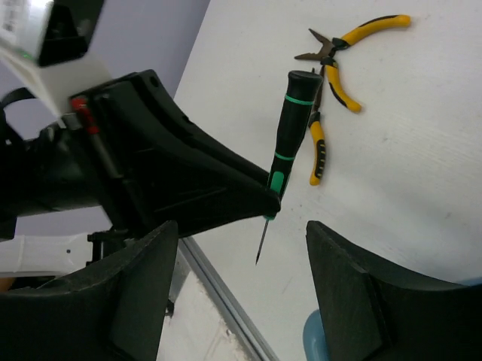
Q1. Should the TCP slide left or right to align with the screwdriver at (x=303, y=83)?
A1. right

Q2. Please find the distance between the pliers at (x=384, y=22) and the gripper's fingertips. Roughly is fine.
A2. ~323 mm

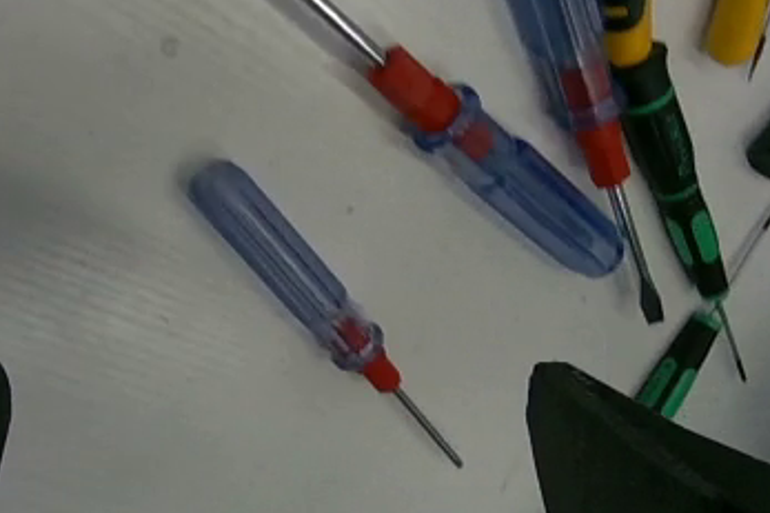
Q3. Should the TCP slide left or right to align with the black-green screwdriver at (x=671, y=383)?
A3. right

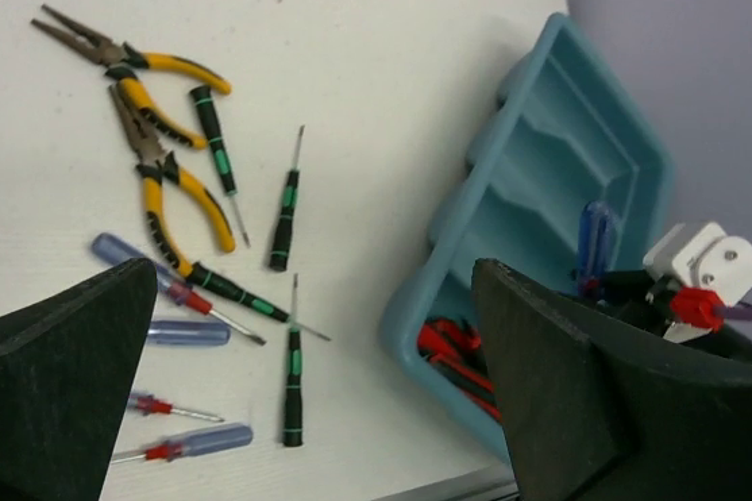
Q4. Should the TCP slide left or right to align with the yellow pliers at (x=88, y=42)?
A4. left

